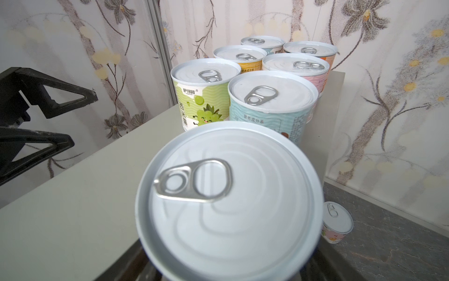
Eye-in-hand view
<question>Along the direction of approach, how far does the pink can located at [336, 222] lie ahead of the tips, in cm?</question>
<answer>~19.5 cm</answer>
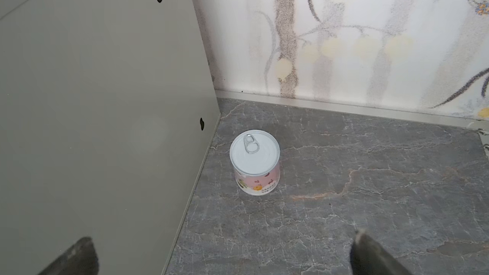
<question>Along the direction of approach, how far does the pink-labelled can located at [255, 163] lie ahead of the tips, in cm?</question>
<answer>~24.0 cm</answer>
